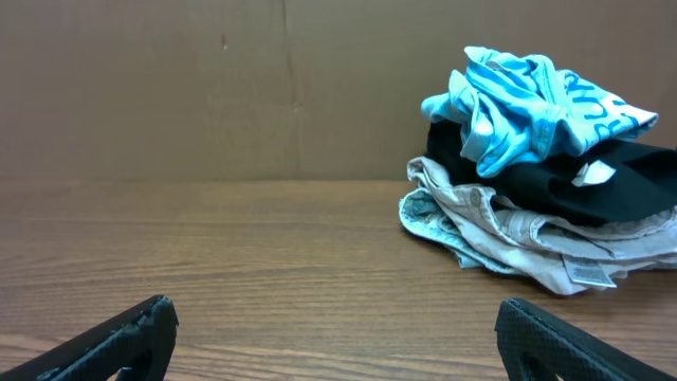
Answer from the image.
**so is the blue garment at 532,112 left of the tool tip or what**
No.

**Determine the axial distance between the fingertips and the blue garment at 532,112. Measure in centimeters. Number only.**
24.6

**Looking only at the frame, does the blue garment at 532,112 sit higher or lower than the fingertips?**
Higher.

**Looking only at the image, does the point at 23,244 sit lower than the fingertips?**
No.

